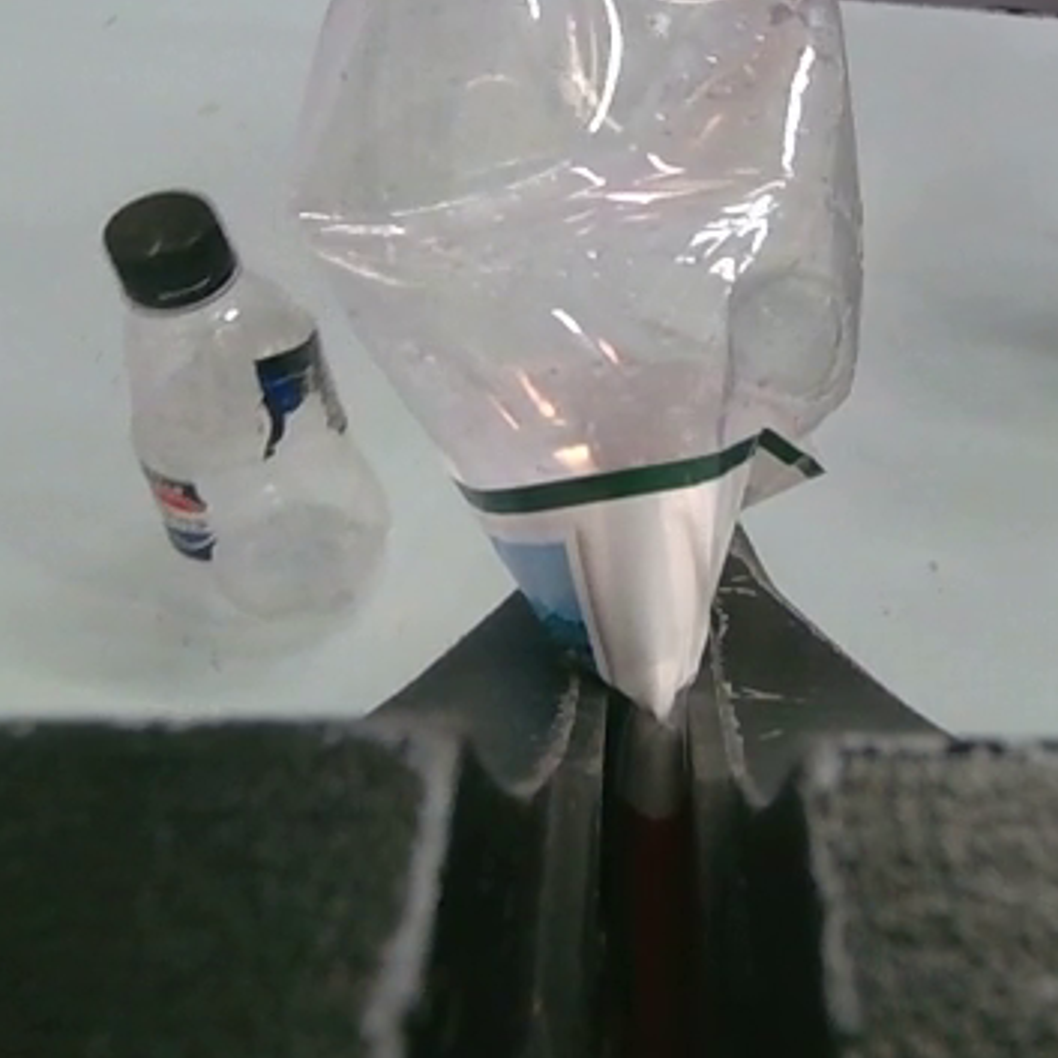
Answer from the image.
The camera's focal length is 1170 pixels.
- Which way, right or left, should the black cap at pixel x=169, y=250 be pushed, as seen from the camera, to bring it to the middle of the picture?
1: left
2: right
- 2: right
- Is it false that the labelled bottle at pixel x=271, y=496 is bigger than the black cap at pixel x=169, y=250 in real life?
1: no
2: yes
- 1: no
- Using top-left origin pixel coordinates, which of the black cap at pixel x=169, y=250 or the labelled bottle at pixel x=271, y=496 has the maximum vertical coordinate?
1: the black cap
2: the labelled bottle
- 2: the labelled bottle
